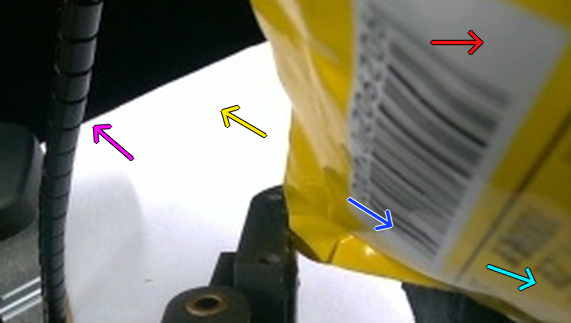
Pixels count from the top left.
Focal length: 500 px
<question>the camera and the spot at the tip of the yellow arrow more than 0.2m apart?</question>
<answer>yes</answer>
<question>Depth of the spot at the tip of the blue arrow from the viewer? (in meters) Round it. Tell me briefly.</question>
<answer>The camera is 0.07m from the spot at the tip of the blue arrow.</answer>
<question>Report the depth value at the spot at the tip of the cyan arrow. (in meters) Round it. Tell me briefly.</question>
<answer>Estimated at 0.06m.</answer>
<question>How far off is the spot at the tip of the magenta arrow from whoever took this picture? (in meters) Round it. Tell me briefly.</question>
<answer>Estimated at 0.39m.</answer>
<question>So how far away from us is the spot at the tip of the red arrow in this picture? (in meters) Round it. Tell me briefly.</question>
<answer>0.04m or so.</answer>
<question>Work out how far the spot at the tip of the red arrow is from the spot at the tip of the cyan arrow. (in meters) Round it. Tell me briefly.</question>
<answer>Just about 0.03m.</answer>
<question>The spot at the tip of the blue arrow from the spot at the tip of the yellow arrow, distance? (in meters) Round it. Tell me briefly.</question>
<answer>approx 0.30m</answer>
